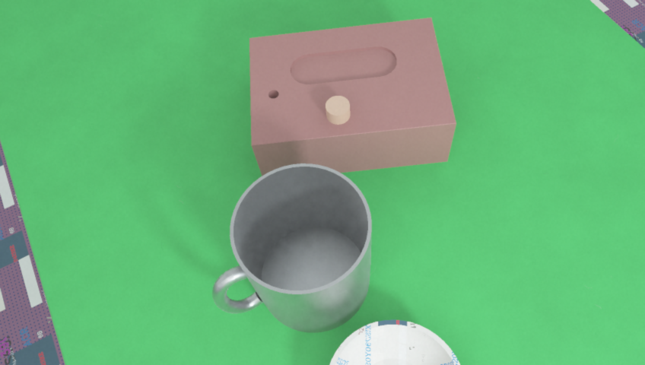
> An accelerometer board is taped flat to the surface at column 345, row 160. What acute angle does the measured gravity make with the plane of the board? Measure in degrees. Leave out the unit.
0
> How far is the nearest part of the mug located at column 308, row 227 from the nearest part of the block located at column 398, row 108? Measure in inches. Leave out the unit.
1.9
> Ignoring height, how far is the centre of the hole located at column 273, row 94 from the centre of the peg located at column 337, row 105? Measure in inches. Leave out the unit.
2.4
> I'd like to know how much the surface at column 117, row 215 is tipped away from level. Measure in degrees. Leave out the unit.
0
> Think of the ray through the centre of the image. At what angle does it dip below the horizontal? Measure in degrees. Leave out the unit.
61
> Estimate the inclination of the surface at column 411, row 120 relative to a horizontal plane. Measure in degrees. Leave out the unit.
0
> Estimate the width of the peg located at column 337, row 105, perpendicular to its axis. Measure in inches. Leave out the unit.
0.8
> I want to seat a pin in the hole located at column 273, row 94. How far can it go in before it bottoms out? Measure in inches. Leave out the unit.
0.3
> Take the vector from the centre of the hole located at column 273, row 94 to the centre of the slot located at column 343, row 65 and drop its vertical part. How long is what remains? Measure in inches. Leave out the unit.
2.6
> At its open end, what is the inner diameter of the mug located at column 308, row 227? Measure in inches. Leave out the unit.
3.5
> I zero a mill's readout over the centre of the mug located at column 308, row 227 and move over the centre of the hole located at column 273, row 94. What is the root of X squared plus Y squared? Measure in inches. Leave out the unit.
5.8
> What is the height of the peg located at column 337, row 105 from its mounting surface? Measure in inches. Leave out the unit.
0.5
